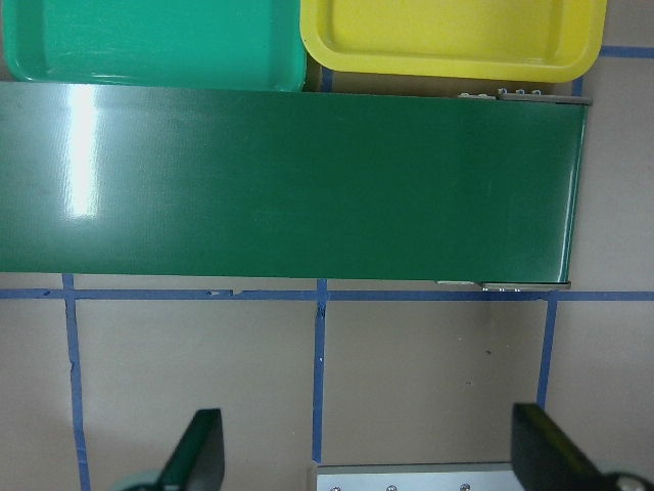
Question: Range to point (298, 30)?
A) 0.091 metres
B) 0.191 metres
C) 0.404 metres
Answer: C)

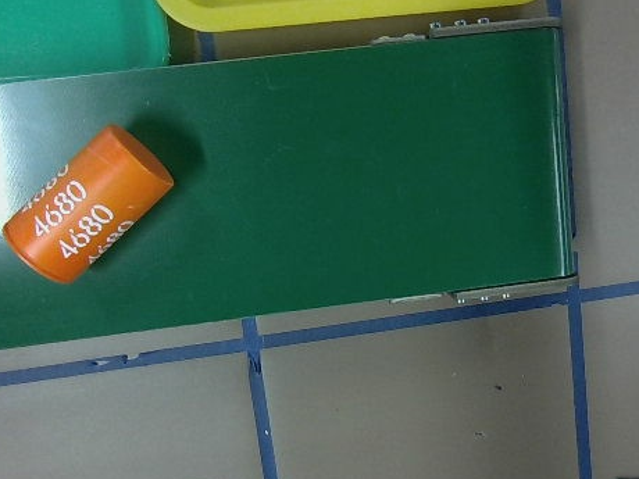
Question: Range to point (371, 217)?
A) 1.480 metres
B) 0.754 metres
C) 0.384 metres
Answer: C)

